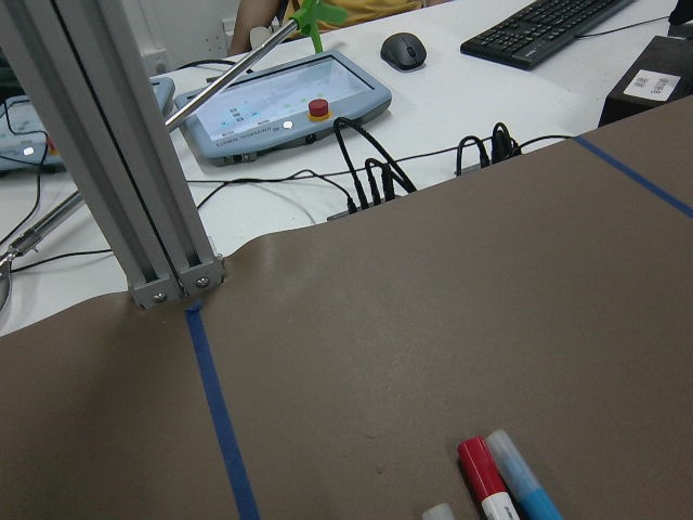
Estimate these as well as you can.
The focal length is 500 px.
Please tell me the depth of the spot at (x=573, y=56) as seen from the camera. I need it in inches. 34.7 inches
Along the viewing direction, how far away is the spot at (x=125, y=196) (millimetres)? 320 millimetres
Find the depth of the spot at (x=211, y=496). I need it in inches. 11.1 inches
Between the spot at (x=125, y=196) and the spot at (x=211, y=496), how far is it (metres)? 0.190 metres
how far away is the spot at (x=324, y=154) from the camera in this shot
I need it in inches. 28.2 inches
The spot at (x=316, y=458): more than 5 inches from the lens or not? yes
